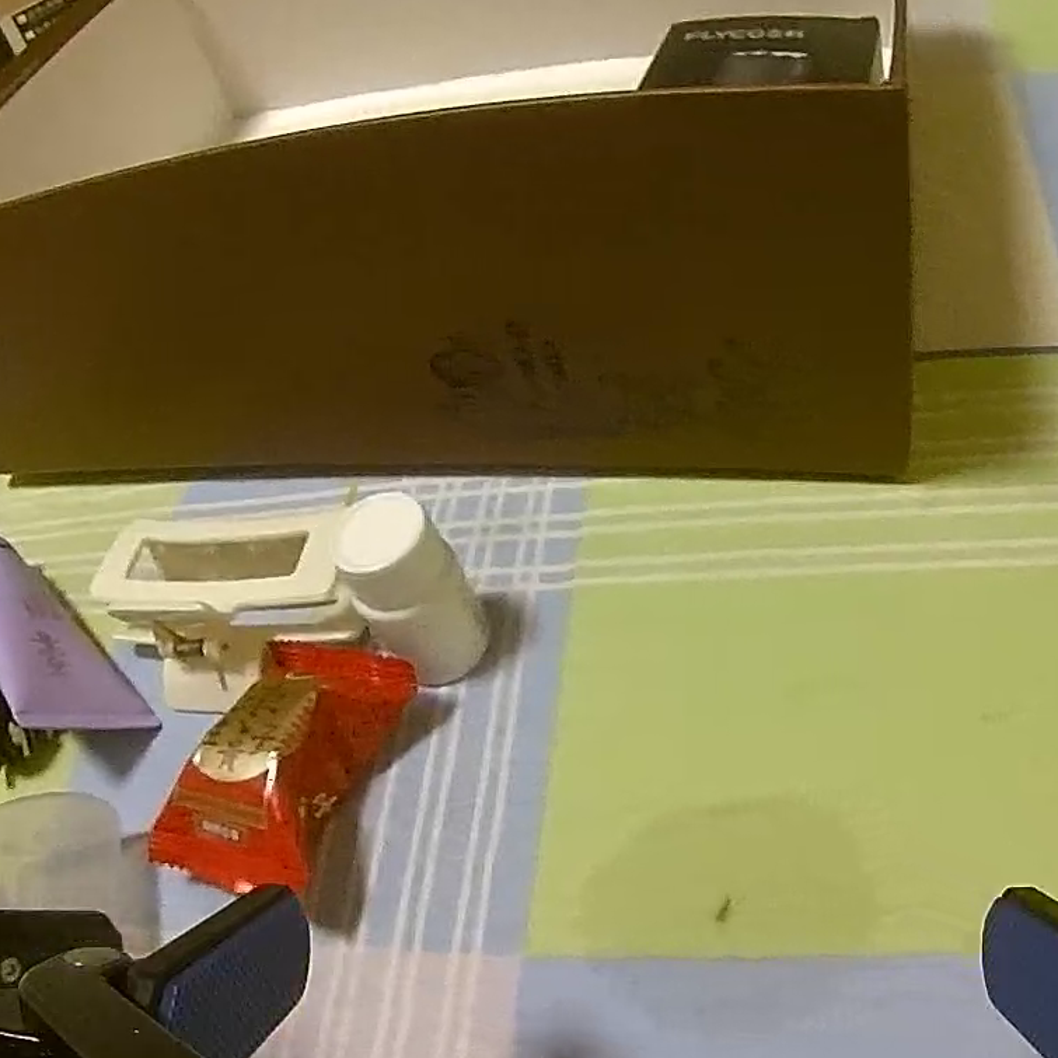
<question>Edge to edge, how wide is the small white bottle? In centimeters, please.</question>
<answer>3</answer>
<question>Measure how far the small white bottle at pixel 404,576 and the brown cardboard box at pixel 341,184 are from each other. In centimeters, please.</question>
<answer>9</answer>
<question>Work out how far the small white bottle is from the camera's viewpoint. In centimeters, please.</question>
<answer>23</answer>
